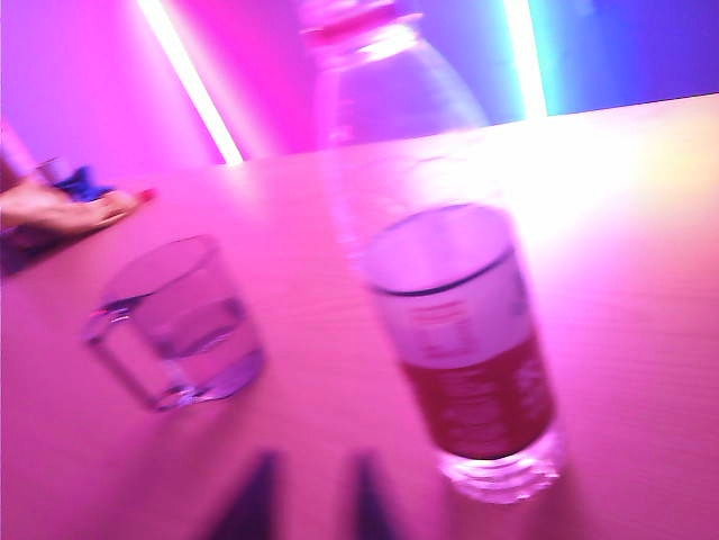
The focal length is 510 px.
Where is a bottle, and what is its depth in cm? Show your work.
Pixel: (425, 227)
Endpoints: (354, 264), (510, 226)
Size in pixels = √((510 − 354)² + (264 − 226)²) = 161 px
Real size ≈ 5.7 cm
Depth = focal length × real size ÷ size in pixels = 510 × 5.7 ÷ 161 = 18.1 cm
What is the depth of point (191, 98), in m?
2.408
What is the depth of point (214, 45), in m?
2.203
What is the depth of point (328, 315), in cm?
42.8
